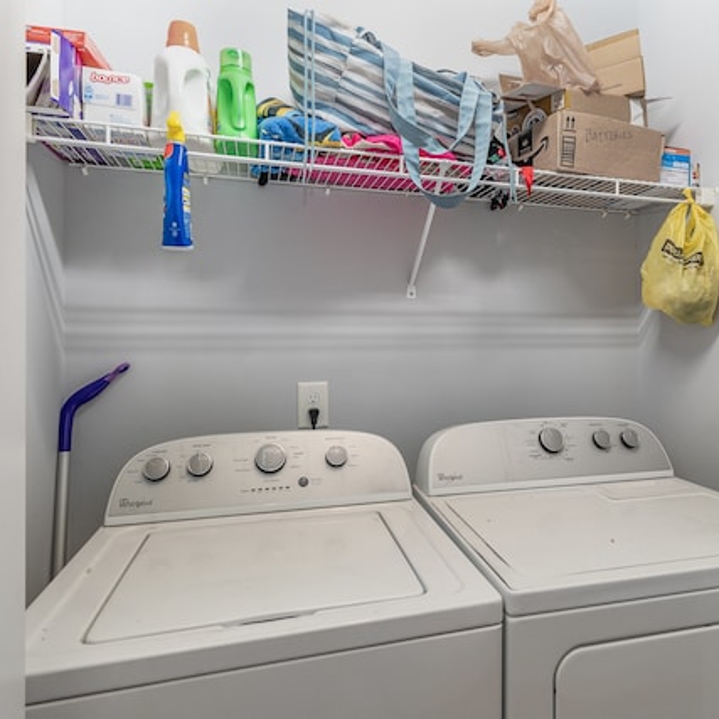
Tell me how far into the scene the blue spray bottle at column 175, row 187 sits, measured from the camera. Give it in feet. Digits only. 3.8
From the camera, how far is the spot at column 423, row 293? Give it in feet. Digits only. 5.5
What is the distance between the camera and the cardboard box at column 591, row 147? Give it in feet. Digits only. 4.7
